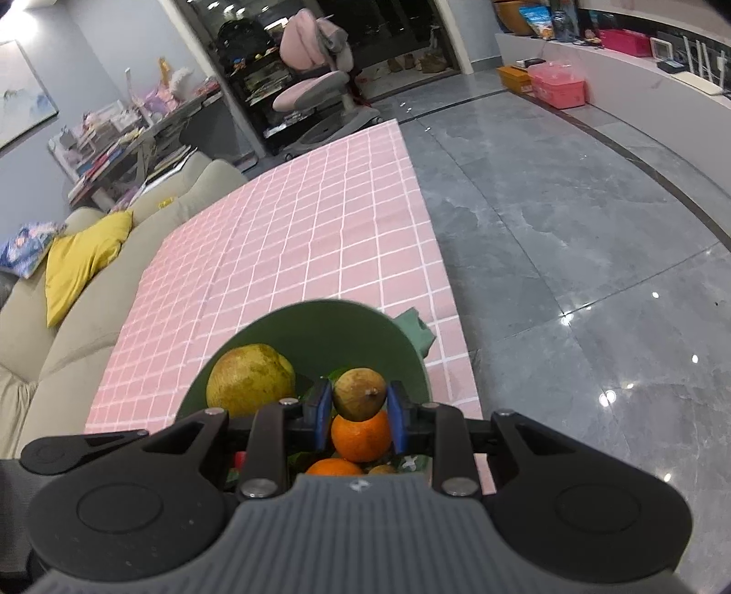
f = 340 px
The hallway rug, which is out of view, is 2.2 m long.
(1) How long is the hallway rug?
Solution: 2.2 m
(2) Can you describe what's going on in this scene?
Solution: A black gripper with blue fingertips is holding a round brownish fruit over a green bowl of fruit. The bowl sits on a table with a pink checked cover, next to a pale sofa with a yellow cushion. Behind it are a desk chair, cluttered shelves and a shiny grey tiled floor.
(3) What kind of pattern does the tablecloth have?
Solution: A grid of pale lines
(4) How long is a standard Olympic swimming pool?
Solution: 50 metres
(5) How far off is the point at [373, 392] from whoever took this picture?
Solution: 0.5 feet
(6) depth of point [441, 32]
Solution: 6.8 feet
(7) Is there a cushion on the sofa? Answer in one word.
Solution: Yes
